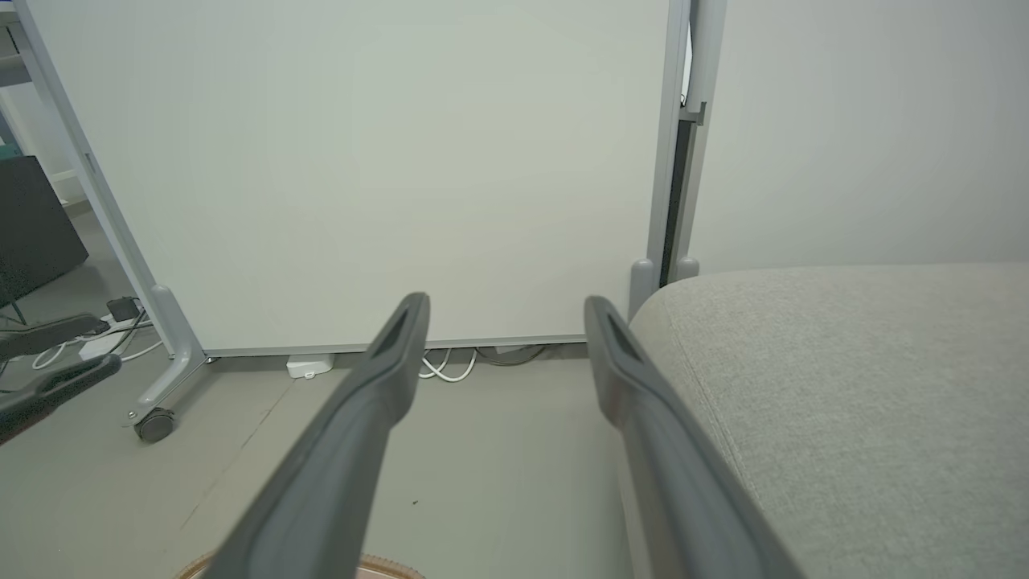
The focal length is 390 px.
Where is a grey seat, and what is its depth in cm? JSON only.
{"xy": [845, 371], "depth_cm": 26.9}
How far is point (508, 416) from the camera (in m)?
0.725
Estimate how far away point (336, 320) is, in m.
0.797
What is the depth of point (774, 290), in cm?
38.0
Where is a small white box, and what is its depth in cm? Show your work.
Position in the image: (305, 364)
Edges: (287, 367), (333, 366)
Apparent size = sqrt((333 - 287)^2 + (367 - 366)^2) = 46 px
Physical size ≈ 9.6 cm
Depth = focal length * physical size / apparent size = 390 * 9.6 / 46 = 81.4 cm
